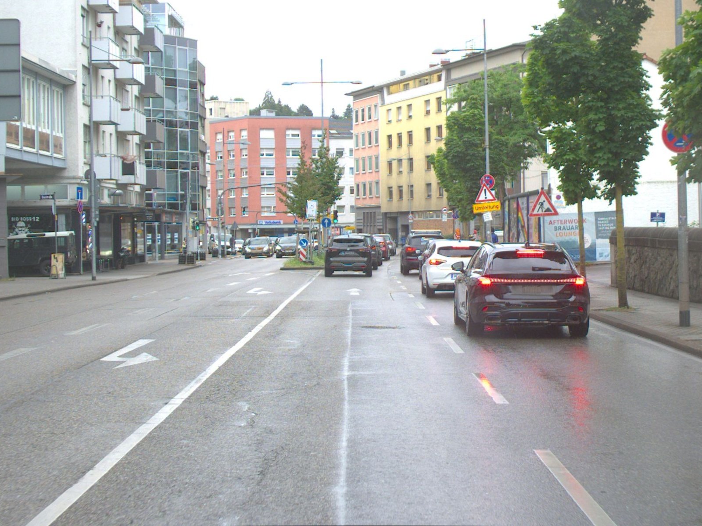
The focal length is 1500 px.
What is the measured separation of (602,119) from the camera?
92.1 ft

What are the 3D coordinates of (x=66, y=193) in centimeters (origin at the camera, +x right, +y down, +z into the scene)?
(-1335, -327, 7057)

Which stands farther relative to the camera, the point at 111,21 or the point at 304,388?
the point at 111,21

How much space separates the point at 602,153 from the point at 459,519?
67.2ft

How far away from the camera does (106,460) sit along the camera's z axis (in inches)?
408

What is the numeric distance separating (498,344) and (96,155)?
5138 cm

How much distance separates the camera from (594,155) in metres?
33.6

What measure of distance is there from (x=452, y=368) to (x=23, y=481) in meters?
9.13

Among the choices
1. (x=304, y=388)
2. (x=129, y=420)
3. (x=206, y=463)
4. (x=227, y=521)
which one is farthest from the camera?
(x=304, y=388)

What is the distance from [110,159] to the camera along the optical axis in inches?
2875

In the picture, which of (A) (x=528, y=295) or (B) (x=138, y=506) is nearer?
(B) (x=138, y=506)

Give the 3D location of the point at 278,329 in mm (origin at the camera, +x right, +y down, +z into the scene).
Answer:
(-1224, 1108, 25282)

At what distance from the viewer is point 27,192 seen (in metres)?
70.6

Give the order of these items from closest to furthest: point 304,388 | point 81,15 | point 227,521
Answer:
point 227,521 < point 304,388 < point 81,15

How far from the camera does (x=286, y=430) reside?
12.3 metres

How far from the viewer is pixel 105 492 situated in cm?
908

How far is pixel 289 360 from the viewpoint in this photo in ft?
63.9

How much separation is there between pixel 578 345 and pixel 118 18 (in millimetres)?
59237

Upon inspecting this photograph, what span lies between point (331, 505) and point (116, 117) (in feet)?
216

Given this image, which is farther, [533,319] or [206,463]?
[533,319]

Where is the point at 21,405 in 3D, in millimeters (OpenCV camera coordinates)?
(-3056, 1310, 13943)

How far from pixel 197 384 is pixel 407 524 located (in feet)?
24.4

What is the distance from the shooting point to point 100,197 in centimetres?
7028
